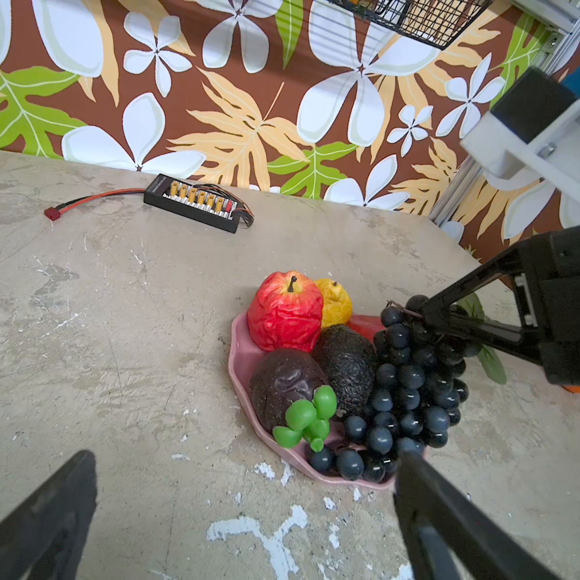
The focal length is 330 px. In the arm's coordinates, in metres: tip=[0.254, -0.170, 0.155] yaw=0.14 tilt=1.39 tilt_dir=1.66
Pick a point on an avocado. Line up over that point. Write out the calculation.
Avocado: at (342, 353)
Where the gripper would land: below the picture
Offset right in the picture: about 0.108 m
Offset up in the picture: about 0.137 m
Picture right, in the arm's axes = (cos(yaw), sin(yaw)) = (cos(0.14), sin(0.14)) = (0.990, 0.140)
Picture up, in the arm's axes = (-sin(yaw), cos(yaw)) = (-0.140, 0.990)
Move = offset right * picture right + offset up * picture up = 0.108 * (0.990, 0.140) + 0.137 * (-0.140, 0.990) = (0.088, 0.151) m
Goal = tip + move = (0.254, -0.170) + (0.088, 0.151) = (0.342, -0.019) m
Length of the move = sqrt(0.088^2 + 0.151^2) = 0.175 m
Lined up to begin with (within 0.02 m)? 0.175 >= 0.02, so no
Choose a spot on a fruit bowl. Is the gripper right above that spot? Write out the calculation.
Fruit bowl: at (246, 355)
Where the gripper would land: below the picture
Offset right in the picture: about 0.039 m
Offset up in the picture: about 0.158 m
Picture right, in the arm's axes = (cos(yaw), sin(yaw)) = (cos(0.14), sin(0.14)) = (0.990, 0.140)
Picture up, in the arm's axes = (-sin(yaw), cos(yaw)) = (-0.140, 0.990)
Move = offset right * picture right + offset up * picture up = 0.039 * (0.990, 0.140) + 0.158 * (-0.140, 0.990) = (0.016, 0.162) m
Goal = tip + move = (0.254, -0.170) + (0.016, 0.162) = (0.270, -0.008) m
Length of the move = sqrt(0.016^2 + 0.162^2) = 0.163 m
Lined up (within 0.02 m)? 0.163 >= 0.02, so no
